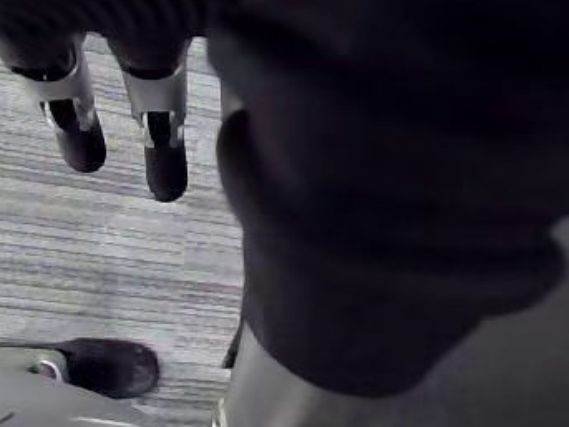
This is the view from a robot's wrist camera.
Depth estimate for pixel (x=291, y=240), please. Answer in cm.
approx. 6.5 centimetres

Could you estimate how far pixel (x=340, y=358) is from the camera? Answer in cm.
approx. 7.6 centimetres

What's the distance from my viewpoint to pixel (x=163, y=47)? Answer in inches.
approx. 4.4 inches

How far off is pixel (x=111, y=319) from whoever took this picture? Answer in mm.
approx. 551 millimetres

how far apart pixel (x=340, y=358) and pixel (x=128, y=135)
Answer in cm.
approx. 56.1 centimetres

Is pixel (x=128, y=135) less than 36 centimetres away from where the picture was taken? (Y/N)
N

